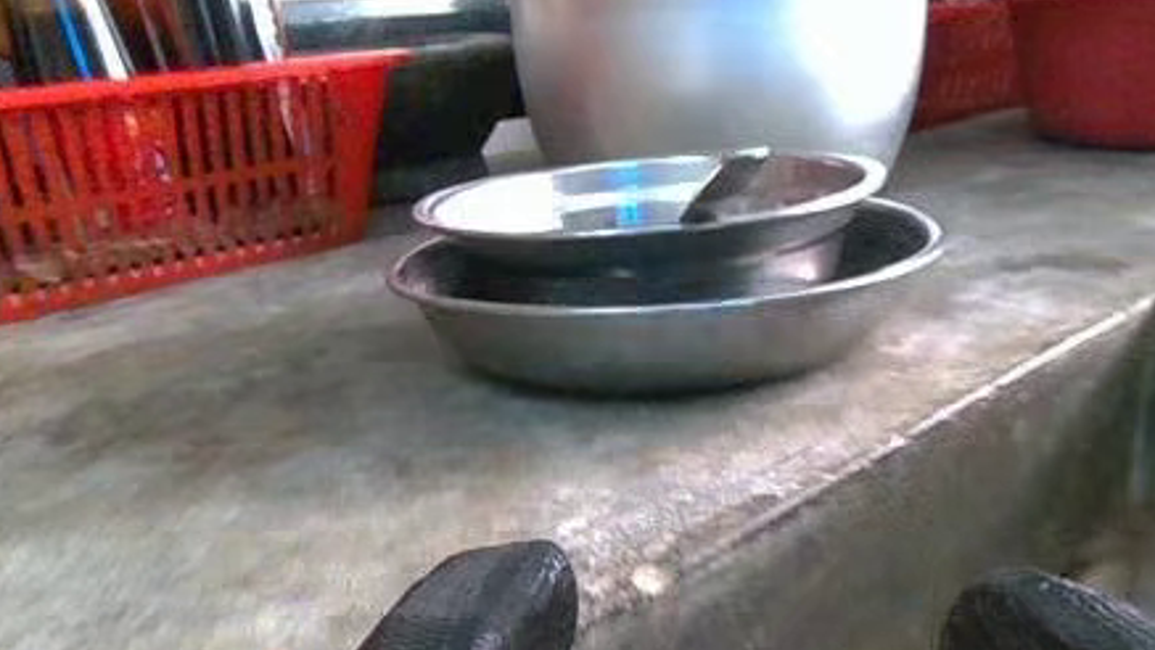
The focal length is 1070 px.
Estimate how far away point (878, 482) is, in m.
0.245
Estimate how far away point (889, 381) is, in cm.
28.2
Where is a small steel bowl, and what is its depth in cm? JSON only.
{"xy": [593, 210], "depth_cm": 37.4}
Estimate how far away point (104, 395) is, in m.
0.326
